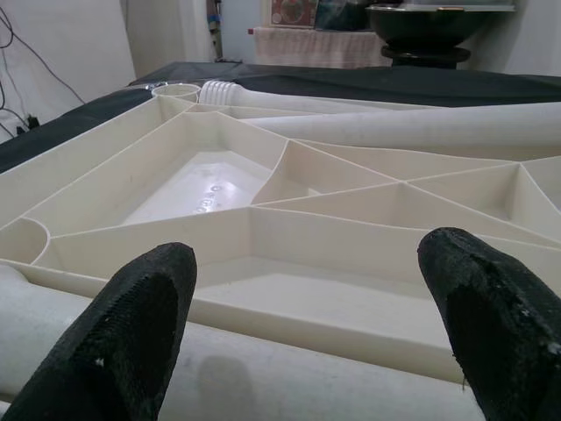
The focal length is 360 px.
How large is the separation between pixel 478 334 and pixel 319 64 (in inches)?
46.54

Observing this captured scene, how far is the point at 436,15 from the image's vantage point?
823mm

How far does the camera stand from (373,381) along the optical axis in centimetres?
11.0

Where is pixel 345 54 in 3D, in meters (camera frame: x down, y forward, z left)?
(-0.477, 1.116, -0.213)

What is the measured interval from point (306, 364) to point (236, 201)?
162mm

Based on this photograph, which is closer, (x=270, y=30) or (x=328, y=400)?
(x=328, y=400)

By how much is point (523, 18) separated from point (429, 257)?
3.649 ft

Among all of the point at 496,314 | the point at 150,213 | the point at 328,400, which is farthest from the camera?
the point at 150,213

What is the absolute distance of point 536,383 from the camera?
5.9 cm

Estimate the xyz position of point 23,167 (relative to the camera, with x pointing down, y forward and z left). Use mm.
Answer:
(-24, 219, 156)

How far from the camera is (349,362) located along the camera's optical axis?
4.59 inches

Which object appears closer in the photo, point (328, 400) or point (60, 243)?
point (328, 400)

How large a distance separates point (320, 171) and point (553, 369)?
0.702 feet

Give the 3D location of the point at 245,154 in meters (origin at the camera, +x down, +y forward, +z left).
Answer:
(-0.047, 0.321, 0.029)

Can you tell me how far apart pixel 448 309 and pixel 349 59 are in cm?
116.4

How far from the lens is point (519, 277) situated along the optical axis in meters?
0.070

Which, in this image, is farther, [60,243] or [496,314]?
[60,243]

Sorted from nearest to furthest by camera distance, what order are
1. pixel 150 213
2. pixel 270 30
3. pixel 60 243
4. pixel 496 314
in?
pixel 496 314
pixel 60 243
pixel 150 213
pixel 270 30

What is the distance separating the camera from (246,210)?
18.8cm

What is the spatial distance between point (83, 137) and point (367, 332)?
0.242 m

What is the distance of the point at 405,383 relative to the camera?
108mm

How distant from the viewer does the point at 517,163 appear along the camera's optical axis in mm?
239

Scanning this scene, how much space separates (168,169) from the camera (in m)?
0.304
